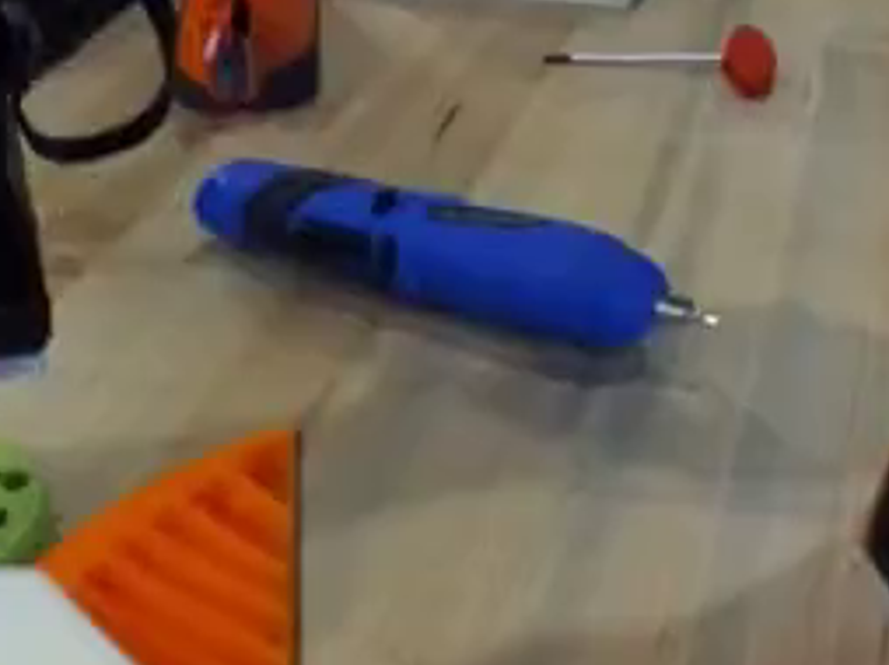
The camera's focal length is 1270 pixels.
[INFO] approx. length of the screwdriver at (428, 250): 0.21 m
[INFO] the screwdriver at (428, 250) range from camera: 0.50 m
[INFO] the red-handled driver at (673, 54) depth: 0.73 m
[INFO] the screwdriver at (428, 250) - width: 0.05 m
